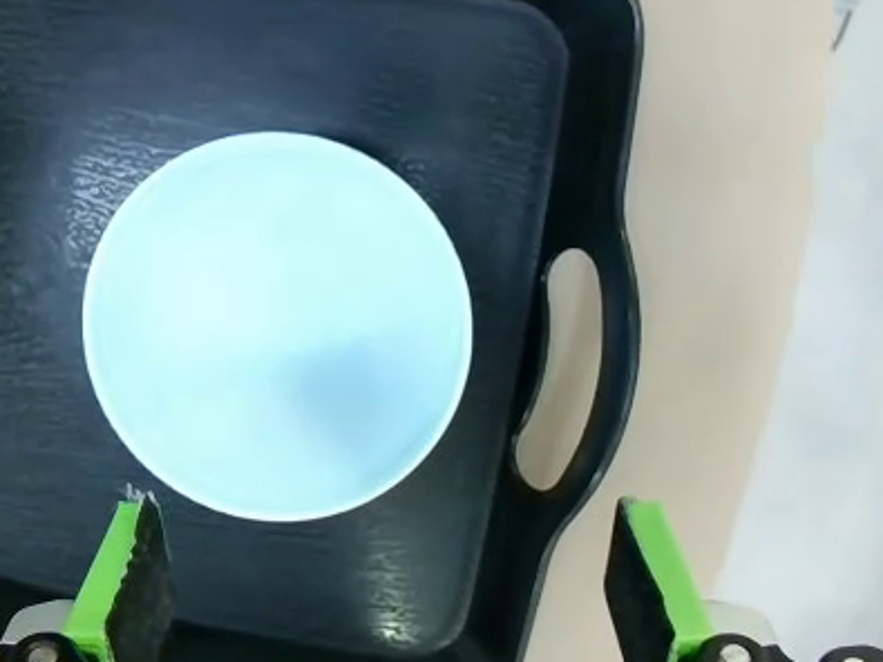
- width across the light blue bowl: 112 mm.
